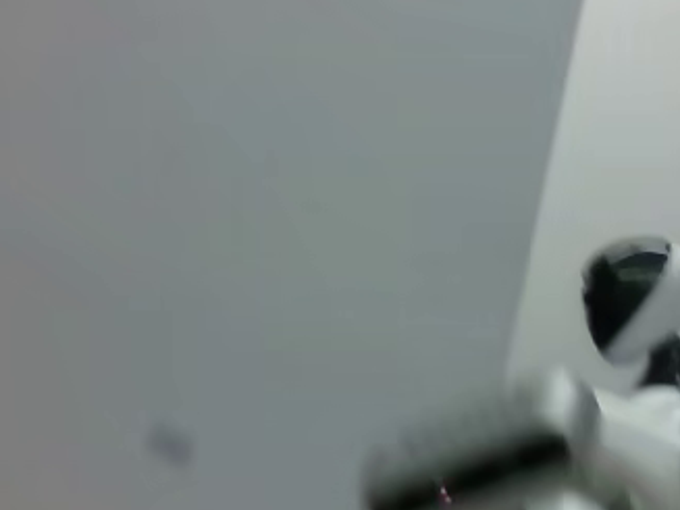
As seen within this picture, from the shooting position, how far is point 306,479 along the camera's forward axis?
2.673 feet

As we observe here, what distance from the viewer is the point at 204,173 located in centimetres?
83.3

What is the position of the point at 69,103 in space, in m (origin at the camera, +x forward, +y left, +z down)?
(0.833, 0.179, -0.101)

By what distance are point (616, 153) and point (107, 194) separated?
176.3cm

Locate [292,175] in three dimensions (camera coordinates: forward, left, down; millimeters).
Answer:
(837, 32, -52)

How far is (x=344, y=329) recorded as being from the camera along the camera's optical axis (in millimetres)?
827

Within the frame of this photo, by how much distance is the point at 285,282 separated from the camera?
0.828 m

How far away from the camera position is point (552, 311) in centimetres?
243.8

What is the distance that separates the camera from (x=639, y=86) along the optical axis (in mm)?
2466

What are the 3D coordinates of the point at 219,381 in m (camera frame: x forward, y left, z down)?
(0.818, 0.078, 0.083)

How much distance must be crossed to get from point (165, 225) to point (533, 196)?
0.243 meters

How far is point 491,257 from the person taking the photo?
83.9 cm

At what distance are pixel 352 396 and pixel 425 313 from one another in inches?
2.85

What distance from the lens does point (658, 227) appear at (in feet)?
8.006

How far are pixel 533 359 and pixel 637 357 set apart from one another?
423 millimetres

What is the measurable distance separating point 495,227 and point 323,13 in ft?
0.601

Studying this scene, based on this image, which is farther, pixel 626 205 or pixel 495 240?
pixel 626 205

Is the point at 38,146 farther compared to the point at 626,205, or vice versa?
the point at 626,205

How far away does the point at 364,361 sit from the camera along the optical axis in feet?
2.708

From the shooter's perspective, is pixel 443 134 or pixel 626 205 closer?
pixel 443 134

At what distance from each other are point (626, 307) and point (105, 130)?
1.363m
